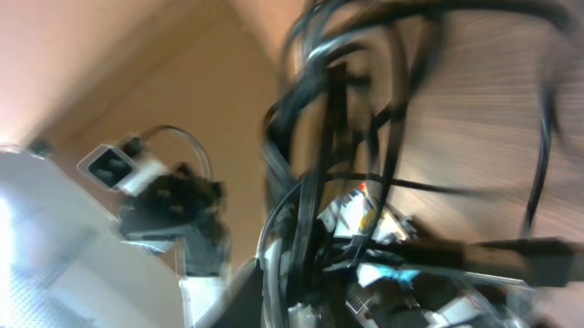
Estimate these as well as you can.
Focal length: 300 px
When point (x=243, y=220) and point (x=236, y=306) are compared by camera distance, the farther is point (x=243, y=220).
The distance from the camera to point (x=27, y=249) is 164.0 cm.
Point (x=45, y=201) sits 159.3 cm from the camera.
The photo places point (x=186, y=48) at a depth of 84.1 cm.
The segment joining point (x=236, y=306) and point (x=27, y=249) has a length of 219.1 cm.
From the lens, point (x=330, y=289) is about 7.0 cm away.
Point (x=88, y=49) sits 73.2 cm from the camera.
